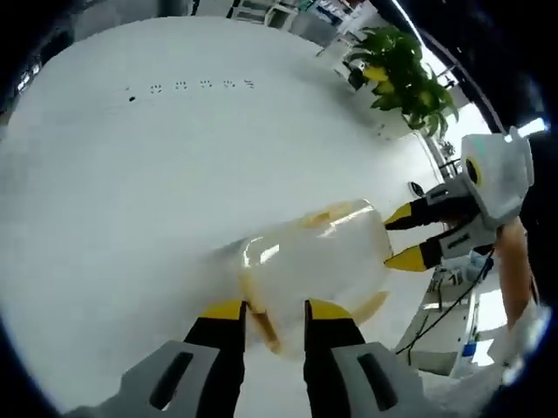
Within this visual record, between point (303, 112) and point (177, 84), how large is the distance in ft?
0.79

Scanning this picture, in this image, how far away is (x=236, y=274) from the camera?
18.3cm

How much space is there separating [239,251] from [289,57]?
0.57 m

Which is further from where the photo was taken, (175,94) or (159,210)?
(175,94)

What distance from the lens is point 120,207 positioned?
0.14 meters

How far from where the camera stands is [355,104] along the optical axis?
46.1 centimetres

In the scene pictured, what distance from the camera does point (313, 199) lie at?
10.18 inches

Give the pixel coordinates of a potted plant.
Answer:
(401, 70)

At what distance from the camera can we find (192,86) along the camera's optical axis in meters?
0.22

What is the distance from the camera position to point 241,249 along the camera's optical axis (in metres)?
0.19

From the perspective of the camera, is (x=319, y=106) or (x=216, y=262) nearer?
(x=216, y=262)

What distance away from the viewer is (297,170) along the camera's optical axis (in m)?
0.26

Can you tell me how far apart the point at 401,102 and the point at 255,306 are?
523mm

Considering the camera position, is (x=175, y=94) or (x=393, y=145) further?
(x=393, y=145)

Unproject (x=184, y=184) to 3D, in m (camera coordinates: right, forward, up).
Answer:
(-0.101, 0.184, 0.035)

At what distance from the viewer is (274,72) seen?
13.05 inches

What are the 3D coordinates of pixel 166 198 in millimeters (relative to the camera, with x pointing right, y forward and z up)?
(-117, 170, 19)

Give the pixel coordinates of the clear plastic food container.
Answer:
(309, 262)

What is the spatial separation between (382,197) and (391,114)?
24.7 cm
